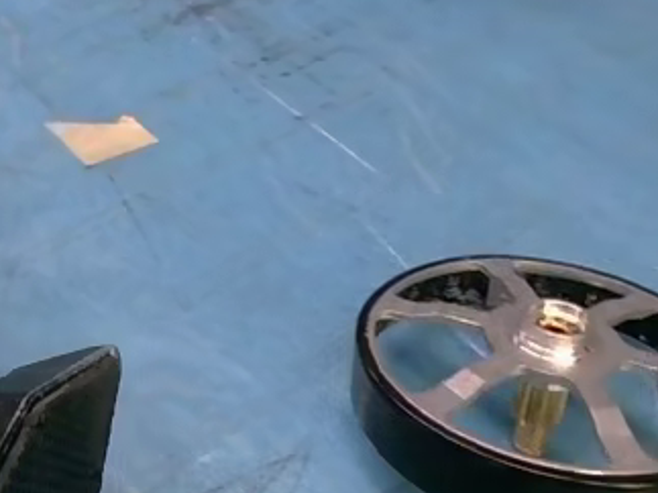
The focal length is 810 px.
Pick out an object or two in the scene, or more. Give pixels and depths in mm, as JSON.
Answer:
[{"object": "rotor", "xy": [549, 390], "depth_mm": 169}]

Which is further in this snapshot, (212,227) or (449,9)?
(449,9)

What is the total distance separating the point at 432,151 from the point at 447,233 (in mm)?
39

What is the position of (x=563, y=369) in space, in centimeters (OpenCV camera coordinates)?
(4.8, 2.6, 16.6)

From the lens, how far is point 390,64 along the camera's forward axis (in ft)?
0.989

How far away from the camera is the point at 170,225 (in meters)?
0.230

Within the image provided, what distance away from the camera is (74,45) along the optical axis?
0.297m

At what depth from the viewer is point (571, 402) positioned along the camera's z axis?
0.600ft

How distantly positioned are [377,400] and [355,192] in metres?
0.100

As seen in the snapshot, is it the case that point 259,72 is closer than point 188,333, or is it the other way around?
point 188,333

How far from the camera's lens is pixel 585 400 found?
0.524ft

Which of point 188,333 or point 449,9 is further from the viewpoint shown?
point 449,9

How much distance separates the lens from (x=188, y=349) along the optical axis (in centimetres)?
19.9

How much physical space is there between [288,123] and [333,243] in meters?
0.059

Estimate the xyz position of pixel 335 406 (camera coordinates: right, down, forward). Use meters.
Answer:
(0.001, 0.038, 0.190)

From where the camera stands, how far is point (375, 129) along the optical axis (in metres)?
0.270

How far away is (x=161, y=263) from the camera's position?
8.64 inches

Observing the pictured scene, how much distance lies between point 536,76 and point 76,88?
16.6 centimetres
